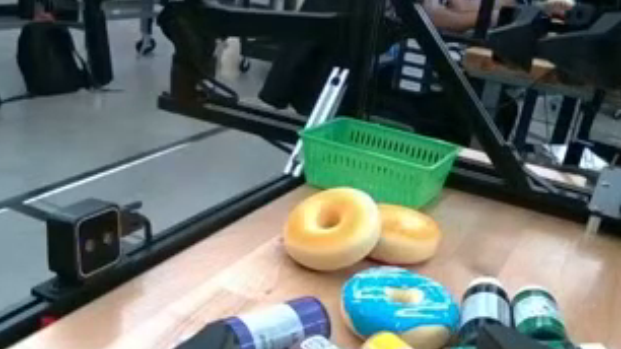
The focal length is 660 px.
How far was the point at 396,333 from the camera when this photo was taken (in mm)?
421

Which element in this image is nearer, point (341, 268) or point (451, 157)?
point (341, 268)

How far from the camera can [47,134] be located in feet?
10.16

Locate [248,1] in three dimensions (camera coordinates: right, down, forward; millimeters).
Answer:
(-76, -210, 830)

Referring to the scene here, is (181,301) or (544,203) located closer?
(181,301)

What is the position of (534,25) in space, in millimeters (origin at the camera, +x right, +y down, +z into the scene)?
(200, -131, 605)

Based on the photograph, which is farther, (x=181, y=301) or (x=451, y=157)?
(x=451, y=157)

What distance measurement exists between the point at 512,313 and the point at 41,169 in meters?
2.60

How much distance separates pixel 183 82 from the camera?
2.925 ft

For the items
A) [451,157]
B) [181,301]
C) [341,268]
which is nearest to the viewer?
[181,301]

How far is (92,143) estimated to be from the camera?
3.08m

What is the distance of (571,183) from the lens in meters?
0.76

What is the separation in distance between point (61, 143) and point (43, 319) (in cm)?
280.2

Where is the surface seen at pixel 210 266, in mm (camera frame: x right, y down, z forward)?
(-78, 72, 509)

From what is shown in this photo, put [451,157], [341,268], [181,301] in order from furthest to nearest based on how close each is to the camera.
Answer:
[451,157] > [341,268] > [181,301]

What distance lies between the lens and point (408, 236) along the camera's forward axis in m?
0.55

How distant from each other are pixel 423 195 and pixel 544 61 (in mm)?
162

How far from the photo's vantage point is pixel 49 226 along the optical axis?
435 millimetres

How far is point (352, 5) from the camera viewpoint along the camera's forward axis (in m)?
0.75

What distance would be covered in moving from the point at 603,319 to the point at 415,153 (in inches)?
11.22

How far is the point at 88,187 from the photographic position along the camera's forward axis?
2592 millimetres

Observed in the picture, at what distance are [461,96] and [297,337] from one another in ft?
1.41

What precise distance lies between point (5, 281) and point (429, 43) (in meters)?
1.59
